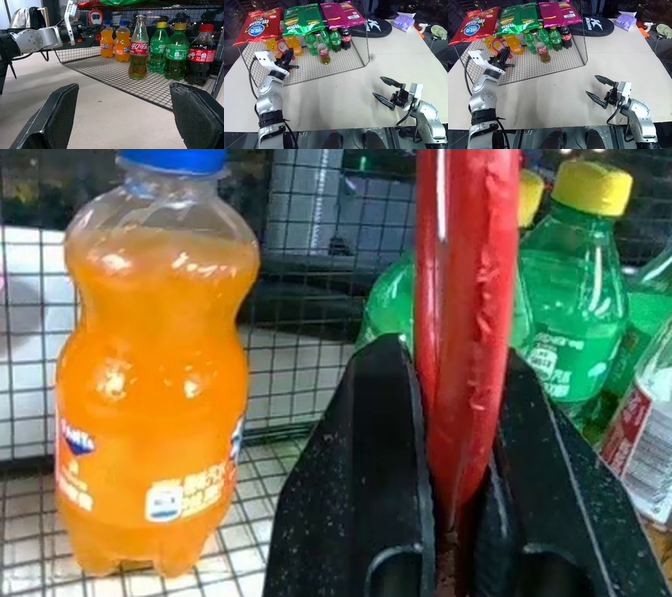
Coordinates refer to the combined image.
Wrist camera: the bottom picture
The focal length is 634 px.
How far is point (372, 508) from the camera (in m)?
0.060
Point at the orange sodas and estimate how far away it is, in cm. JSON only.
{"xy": [155, 341], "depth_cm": 20.7}
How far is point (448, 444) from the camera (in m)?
0.063
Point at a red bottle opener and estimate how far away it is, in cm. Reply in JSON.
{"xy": [464, 229], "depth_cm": 5.7}
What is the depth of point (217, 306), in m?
0.211
